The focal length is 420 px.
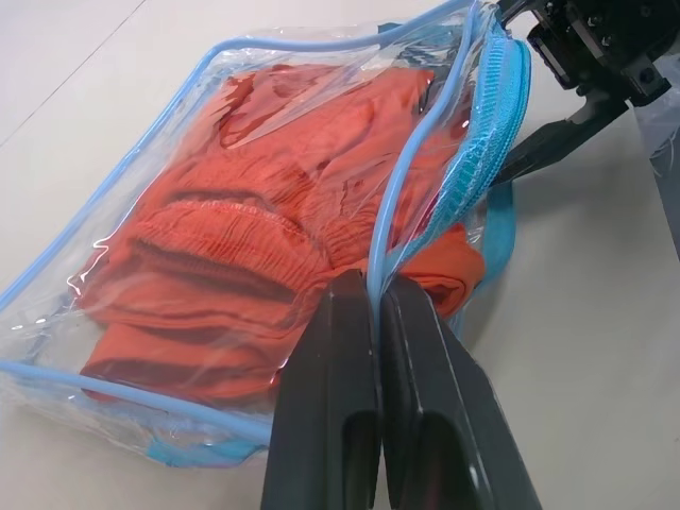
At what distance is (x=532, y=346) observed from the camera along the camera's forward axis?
0.169 meters

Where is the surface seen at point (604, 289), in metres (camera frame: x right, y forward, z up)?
(0.115, 0.181, -0.014)

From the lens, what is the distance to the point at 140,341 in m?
0.156

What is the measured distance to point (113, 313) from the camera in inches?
6.61

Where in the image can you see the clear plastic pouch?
(129,307)

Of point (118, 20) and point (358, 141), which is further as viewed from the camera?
point (118, 20)

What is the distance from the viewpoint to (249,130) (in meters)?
0.198

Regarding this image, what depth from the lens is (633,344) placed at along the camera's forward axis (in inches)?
6.52

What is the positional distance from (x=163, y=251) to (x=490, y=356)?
0.138m

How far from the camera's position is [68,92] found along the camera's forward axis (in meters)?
0.333

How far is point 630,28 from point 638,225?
0.088 metres

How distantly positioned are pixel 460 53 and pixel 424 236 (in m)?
0.083

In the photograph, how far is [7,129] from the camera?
1.015ft

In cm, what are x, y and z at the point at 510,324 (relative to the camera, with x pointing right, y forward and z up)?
(7.2, 17.5, -2.8)

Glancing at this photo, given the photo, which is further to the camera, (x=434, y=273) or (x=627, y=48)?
(x=627, y=48)

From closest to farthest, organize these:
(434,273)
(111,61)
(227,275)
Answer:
1. (434,273)
2. (227,275)
3. (111,61)

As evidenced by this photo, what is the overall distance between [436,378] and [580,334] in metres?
0.138

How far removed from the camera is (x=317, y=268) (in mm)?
137
